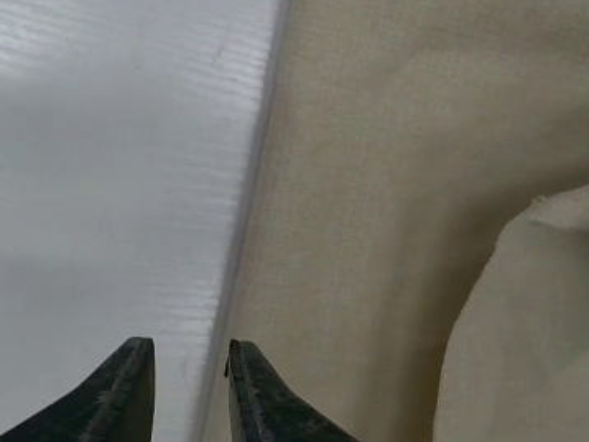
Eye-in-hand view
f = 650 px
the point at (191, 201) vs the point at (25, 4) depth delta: 3 centimetres.
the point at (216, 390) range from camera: 24 centimetres.
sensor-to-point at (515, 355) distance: 28 centimetres.
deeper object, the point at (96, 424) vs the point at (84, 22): The point at (84, 22).
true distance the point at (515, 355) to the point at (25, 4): 23 centimetres.
